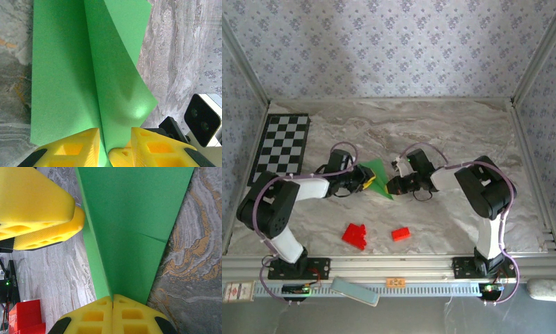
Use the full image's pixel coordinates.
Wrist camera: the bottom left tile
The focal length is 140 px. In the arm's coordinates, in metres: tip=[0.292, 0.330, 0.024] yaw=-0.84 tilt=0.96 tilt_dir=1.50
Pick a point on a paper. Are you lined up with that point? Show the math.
Paper: pixel (135, 226)
Going straight down, the gripper lands at: (120, 300)
Gap right in the image ≈ 0.021 m
Gap up in the image ≈ 0.049 m
Image right, in the arm's axes = (cos(yaw), sin(yaw)) = (cos(-0.84), sin(-0.84)) = (0.667, -0.745)
Image up, in the arm's axes = (-sin(yaw), cos(yaw)) = (0.745, 0.667)
Move = gap right · image right + gap up · image up = 0.021 · (0.667, -0.745) + 0.049 · (0.745, 0.667) = (0.051, 0.017) m
Goal = tip + move = (0.292, 0.330) + (0.051, 0.017) = (0.343, 0.347) m
Distance to move = √(0.051² + 0.017²) = 0.054 m
Lined up (within 0.02 m)? 0.054 ≥ 0.02, so no
